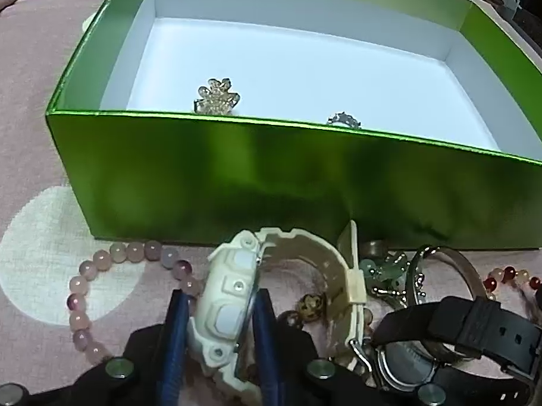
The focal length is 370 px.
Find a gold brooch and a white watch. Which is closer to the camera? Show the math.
Gold brooch: pixel (216, 101), depth ≈ 19.5 cm
White watch: pixel (219, 321), depth ≈ 10.0 cm
Compare the depths: 10.0 < 19.5
Closer: white watch
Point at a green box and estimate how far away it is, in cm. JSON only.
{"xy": [315, 37], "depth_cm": 26.7}
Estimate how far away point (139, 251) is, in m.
0.151
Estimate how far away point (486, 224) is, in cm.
14.4
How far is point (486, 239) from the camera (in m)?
0.155
